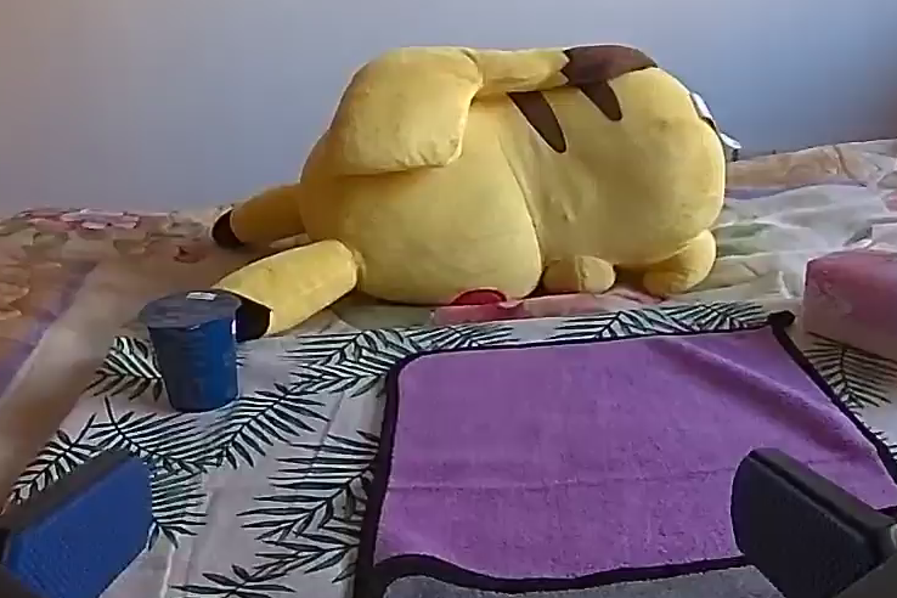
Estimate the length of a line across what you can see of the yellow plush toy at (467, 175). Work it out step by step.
True size ≈ 20.0 cm
Edges: (456, 49), (478, 290)
Size in pixels = sqrt((478 - 456)^2 + (290 - 49)^2) = 242 px
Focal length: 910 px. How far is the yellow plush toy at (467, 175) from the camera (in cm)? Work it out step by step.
Depth = focal length * true size / size in pixels = 910 * 20.0 / 242 = 75.2 cm
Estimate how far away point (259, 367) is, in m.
0.60
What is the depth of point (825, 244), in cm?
81.9
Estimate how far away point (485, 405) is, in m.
0.53
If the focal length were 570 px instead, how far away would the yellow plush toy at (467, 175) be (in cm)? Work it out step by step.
Depth = focal length * true size / size in pixels = 570 * 20.0 / 242 = 47.1 cm
